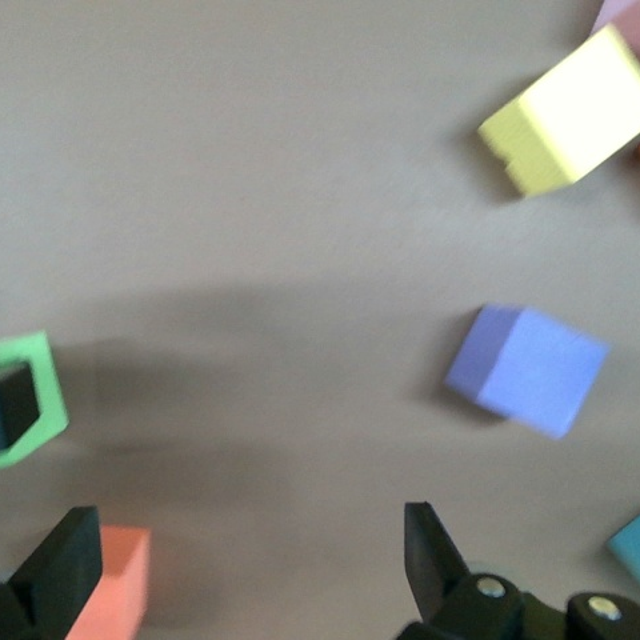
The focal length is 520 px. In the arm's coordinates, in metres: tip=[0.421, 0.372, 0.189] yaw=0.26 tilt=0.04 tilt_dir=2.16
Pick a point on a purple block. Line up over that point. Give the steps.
Purple block: at (527, 367)
Where the gripper would land: (273, 386)
Gap right in the picture ≈ 0.149 m
Gap up in the picture ≈ 0.021 m
Picture right, in the arm's axes = (cos(yaw), sin(yaw)) = (cos(0.26), sin(0.26)) = (0.966, 0.257)
Picture up, in the arm's axes = (-sin(yaw), cos(yaw)) = (-0.257, 0.966)
Move = gap right × picture right + gap up × picture up = 0.149 × (0.966, 0.257) + 0.021 × (-0.257, 0.966) = (0.139, 0.059) m
New position = tip + move = (0.421, 0.372) + (0.139, 0.059) = (0.560, 0.431) m
Length of the move = √(0.139² + 0.059²) = 0.151 m
Lined up already (within 0.02 m)? 0.151 ≥ 0.02, so no
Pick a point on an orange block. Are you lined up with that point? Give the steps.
Orange block: at (112, 616)
Where the gripper would land: (273, 386)
Gap right in the picture ≈ -0.095 m
Gap up in the picture ≈ -0.124 m
Picture right, in the arm's axes = (cos(yaw), sin(yaw)) = (cos(0.26), sin(0.26)) = (0.966, 0.257)
Picture up, in the arm's axes = (-sin(yaw), cos(yaw)) = (-0.257, 0.966)
Move = gap right × picture right + gap up × picture up = -0.095 × (0.966, 0.257) + (-0.124) × (-0.257, 0.966) = (-0.060, -0.144) m
New position = tip + move = (0.421, 0.372) + (-0.060, -0.144) = (0.361, 0.228) m
Length of the move = √((-0.060)² + (-0.144)²) = 0.156 m
Lined up (within 0.02 m)? 0.156 ≥ 0.02, so no
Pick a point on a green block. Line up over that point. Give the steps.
Green block: at (32, 350)
Where the gripper would land: (273, 386)
Gap right in the picture ≈ -0.165 m
Gap up in the picture ≈ 0.027 m
Picture right, in the arm's axes = (cos(yaw), sin(yaw)) = (cos(0.26), sin(0.26)) = (0.966, 0.257)
Picture up, in the arm's axes = (-sin(yaw), cos(yaw)) = (-0.257, 0.966)
Move = gap right × picture right + gap up × picture up = -0.165 × (0.966, 0.257) + 0.027 × (-0.257, 0.966) = (-0.166, -0.016) m
New position = tip + move = (0.421, 0.372) + (-0.166, -0.016) = (0.255, 0.356) m
Length of the move = √((-0.166)² + (-0.016)²) = 0.167 m
Lined up already (within 0.02 m)? 0.167 ≥ 0.02, so no
